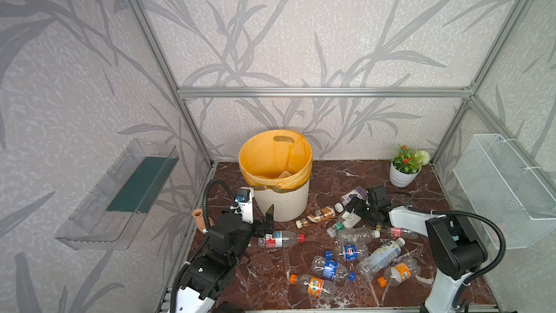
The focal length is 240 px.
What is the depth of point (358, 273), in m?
0.858
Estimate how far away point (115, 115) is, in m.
0.691
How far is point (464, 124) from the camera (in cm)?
105.0
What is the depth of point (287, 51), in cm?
86.2
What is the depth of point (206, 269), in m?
0.492
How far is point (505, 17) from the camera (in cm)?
78.2
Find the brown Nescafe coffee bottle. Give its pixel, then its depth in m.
(327, 215), 0.964 m
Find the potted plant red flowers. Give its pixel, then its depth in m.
(406, 163), 1.013 m
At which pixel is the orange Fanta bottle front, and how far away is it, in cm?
(313, 285), 78.6 cm
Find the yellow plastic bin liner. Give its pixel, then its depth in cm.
(281, 160), 103.0 cm
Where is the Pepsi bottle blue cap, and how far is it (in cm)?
(348, 252), 85.9 cm
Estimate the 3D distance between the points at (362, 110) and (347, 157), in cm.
28.3
